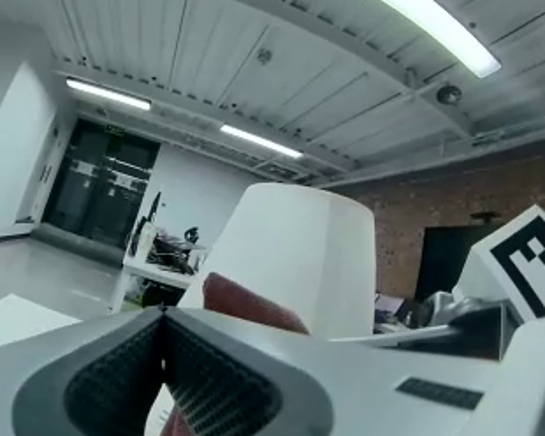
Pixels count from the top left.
Which of these is closer to the viewer: point (143, 53) or the shade at pixel (297, 254)?
Answer: The shade at pixel (297, 254)
What's the 3D distance the shade at pixel (297, 254) to point (152, 90)? Roughly is fine.
Answer: 368 centimetres
What's the 3D distance point (111, 46) to point (143, 53)? Roughly is fine.
Answer: 41 centimetres
What's the depth to point (271, 224)? Roughly is fine.
Answer: 25 centimetres
Which sits in front relative to the camera, point (111, 46) or point (152, 90)?
Answer: Point (111, 46)
Give the depth of point (65, 174) relative to the camera. Roughly is fine.
Answer: 320 centimetres
Which one's further back, point (39, 227) or point (269, 39)?
Answer: Point (39, 227)
